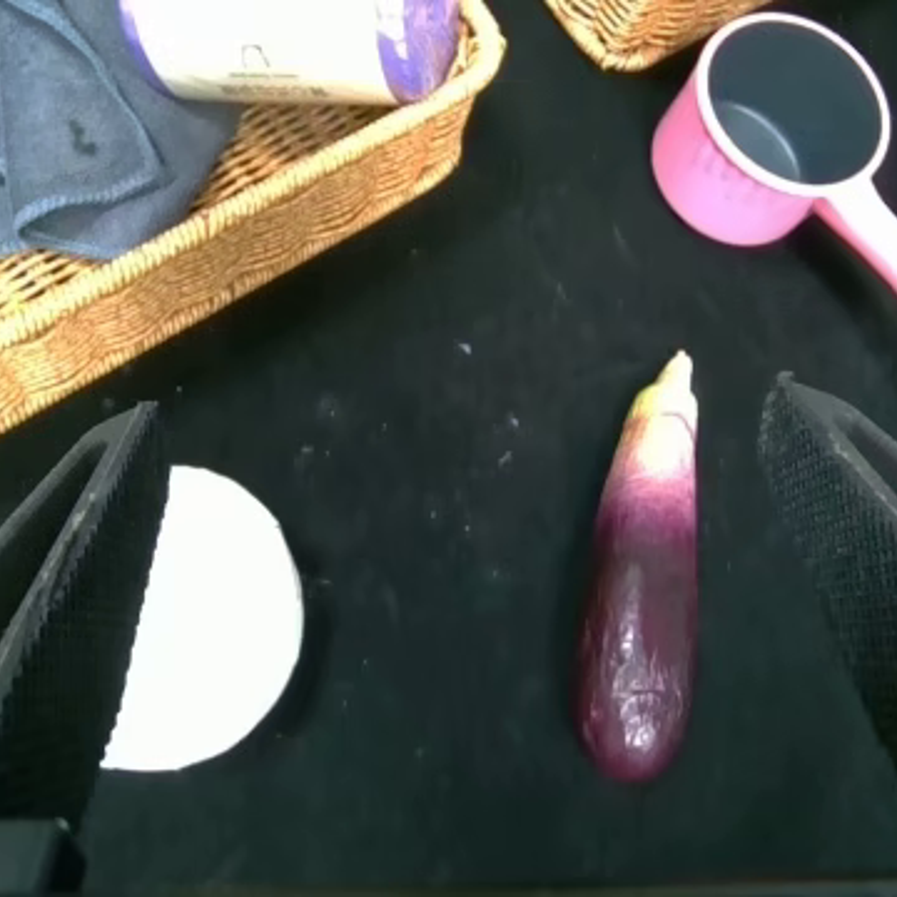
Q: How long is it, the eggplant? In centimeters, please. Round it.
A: approximately 14 centimetres
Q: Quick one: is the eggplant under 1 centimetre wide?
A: no
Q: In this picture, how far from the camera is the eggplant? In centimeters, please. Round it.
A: approximately 28 centimetres
